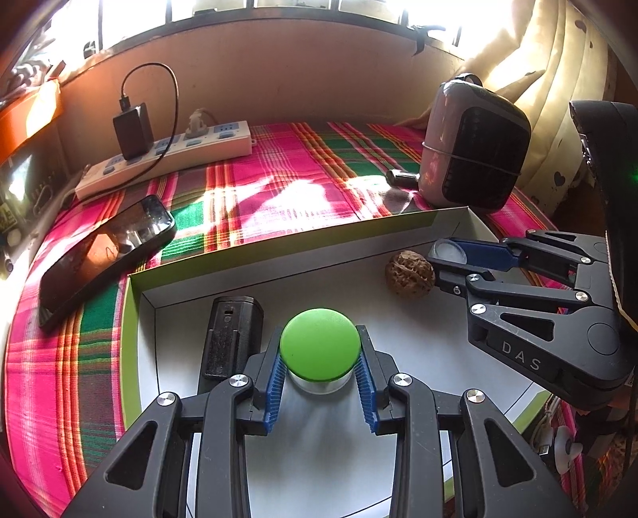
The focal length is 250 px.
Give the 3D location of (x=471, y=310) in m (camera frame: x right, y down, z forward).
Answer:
(0.066, 0.017, 0.091)

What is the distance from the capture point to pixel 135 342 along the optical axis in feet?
0.308

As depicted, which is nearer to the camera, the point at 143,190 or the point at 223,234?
the point at 223,234

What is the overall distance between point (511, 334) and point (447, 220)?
0.398ft

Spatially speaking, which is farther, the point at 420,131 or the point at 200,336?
the point at 420,131

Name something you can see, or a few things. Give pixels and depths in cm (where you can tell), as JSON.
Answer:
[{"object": "phone", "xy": [106, 255]}, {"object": "green lid", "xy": [320, 344], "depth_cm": 9.7}, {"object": "shallow green-edged box", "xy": [279, 243], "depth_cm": 13.0}, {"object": "walnut", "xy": [410, 273], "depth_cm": 13.8}, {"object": "black flashlight", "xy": [233, 335], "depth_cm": 10.6}]

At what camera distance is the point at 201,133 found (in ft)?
0.824

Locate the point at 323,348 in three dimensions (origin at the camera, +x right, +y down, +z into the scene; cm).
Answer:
(0.2, 3.1, 9.6)

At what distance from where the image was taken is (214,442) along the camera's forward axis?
0.049m

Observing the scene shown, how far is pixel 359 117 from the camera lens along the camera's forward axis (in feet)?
1.315

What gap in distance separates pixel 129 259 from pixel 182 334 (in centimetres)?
8.5

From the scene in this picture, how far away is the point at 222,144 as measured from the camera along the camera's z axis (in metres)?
0.241

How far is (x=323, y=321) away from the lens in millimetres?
103

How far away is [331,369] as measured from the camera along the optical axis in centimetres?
9.1

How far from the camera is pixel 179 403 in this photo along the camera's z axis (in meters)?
0.063

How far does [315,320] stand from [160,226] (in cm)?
14.9

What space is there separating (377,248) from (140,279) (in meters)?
0.149

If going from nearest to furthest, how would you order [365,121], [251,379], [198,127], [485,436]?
[485,436] < [251,379] < [198,127] < [365,121]
